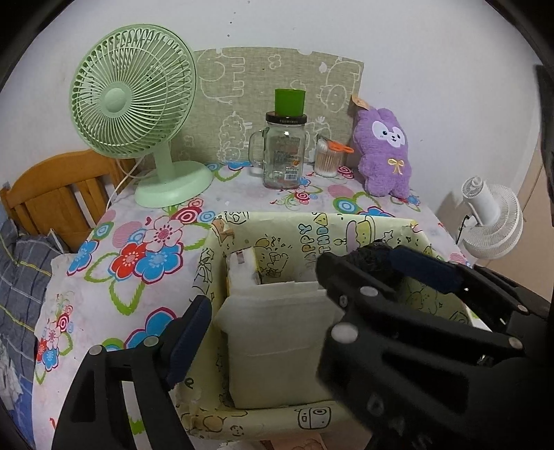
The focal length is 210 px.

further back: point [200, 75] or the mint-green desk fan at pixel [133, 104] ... point [200, 75]
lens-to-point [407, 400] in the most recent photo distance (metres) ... 0.029
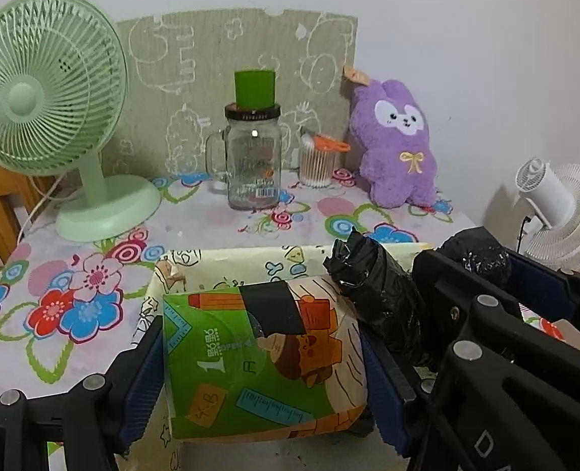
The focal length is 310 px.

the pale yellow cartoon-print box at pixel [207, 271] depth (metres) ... 0.198
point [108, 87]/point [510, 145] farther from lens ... point [510, 145]
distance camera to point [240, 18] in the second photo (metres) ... 0.393
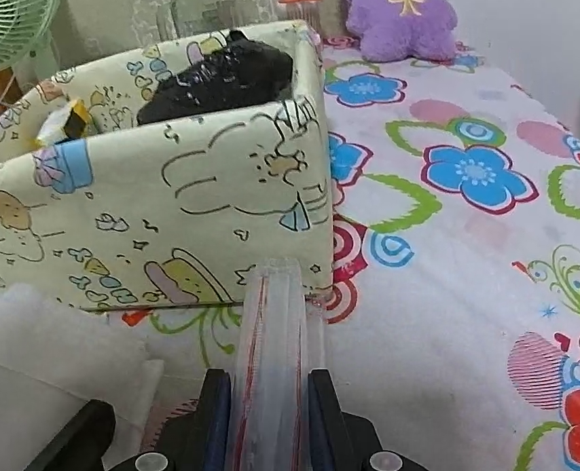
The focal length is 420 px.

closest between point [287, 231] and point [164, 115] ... point [287, 231]
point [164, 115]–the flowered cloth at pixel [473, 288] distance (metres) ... 0.187
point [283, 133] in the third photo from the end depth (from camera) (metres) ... 0.326
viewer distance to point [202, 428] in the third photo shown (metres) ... 0.084
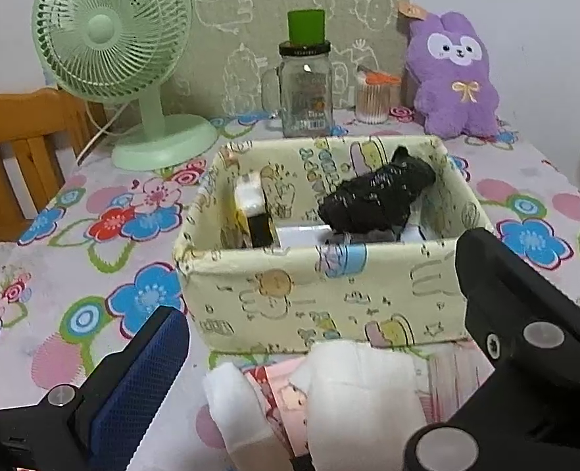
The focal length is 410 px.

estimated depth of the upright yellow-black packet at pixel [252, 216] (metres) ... 0.308
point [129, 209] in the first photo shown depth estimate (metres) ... 0.335
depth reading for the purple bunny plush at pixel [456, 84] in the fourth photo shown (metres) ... 0.523
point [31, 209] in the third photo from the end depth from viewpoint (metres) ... 0.440
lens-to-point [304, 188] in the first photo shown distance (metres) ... 0.404
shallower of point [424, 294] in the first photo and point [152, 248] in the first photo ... point [424, 294] in the first photo
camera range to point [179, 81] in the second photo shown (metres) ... 0.432
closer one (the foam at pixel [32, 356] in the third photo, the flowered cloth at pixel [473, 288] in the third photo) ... foam
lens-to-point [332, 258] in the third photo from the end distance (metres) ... 0.108
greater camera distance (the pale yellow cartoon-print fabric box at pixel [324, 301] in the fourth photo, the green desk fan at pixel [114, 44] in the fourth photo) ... green desk fan
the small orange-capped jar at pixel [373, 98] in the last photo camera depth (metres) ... 0.588
